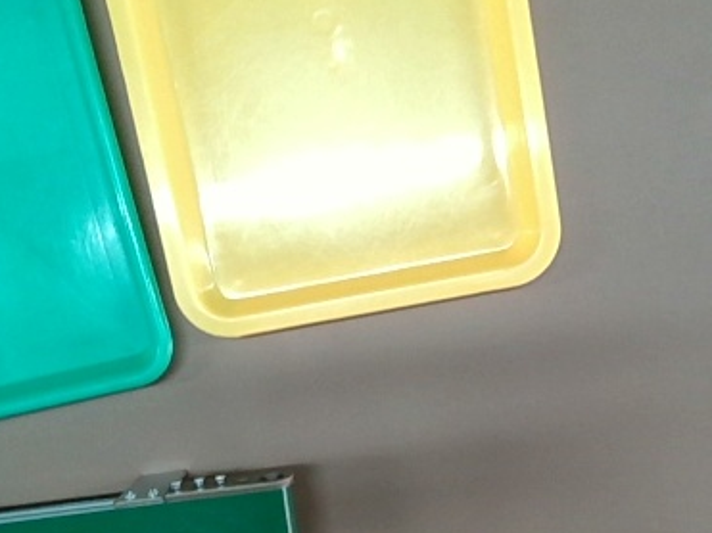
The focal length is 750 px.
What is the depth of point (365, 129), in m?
0.512
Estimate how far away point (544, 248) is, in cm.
50.7
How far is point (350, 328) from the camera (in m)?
0.533
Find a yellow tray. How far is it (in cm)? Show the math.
Location: (334, 87)
Edge pixels: (138, 129), (535, 72)
Size in the image = √((535 - 138)² + (129 - 72)²) = 401 px
Physical size ≈ 26.3 cm
Depth = focal length × physical size / size in the image = 750 × 26.3 / 401 = 49.2 cm
